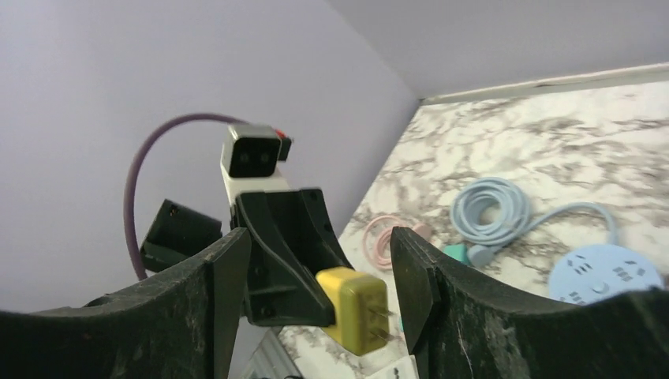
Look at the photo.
Horizontally in the camera view, the space between the round blue socket near (600, 272) and the seated yellow adapter near (356, 291) lies on which side of the seated yellow adapter near (356, 291), left or right? right
With pixel x growing to the right, is the x of the round blue socket near (600, 272) minus the x of the seated yellow adapter near (356, 291) positive or negative? positive
